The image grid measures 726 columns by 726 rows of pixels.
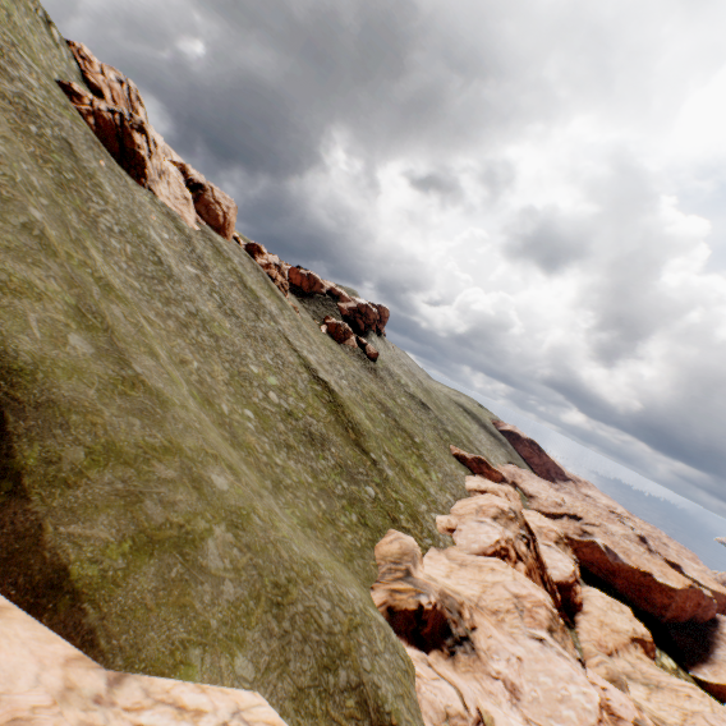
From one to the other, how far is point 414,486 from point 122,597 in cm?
4164

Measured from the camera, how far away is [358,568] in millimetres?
29383

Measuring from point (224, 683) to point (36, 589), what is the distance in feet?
18.6

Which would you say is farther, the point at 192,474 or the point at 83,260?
the point at 83,260

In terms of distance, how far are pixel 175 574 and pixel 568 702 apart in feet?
91.1

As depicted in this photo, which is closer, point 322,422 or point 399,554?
point 399,554

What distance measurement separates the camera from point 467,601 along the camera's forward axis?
3185cm

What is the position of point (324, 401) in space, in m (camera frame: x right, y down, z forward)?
(-4.38, 4.35, 46.89)

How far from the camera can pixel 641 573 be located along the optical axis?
7149cm

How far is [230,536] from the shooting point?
1640 cm

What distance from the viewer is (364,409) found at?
58.7 metres

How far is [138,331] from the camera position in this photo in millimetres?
21398

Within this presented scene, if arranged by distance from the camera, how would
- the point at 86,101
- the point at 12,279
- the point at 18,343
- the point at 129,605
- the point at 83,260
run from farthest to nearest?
the point at 86,101
the point at 83,260
the point at 12,279
the point at 18,343
the point at 129,605

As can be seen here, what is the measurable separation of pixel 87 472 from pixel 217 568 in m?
5.36

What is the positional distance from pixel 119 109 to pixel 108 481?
48871 mm

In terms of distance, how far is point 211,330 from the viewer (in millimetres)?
35826

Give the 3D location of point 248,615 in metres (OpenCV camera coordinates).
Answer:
(-3.96, 8.76, 14.73)

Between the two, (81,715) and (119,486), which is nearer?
(81,715)

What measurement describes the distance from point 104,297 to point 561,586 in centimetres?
5891

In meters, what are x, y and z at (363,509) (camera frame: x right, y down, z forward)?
(0.10, 12.98, 37.06)

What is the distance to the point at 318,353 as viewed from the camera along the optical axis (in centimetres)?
6071

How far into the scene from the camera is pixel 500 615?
32.8 metres

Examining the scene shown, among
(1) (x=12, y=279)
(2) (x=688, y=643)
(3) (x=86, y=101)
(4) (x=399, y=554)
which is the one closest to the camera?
(1) (x=12, y=279)
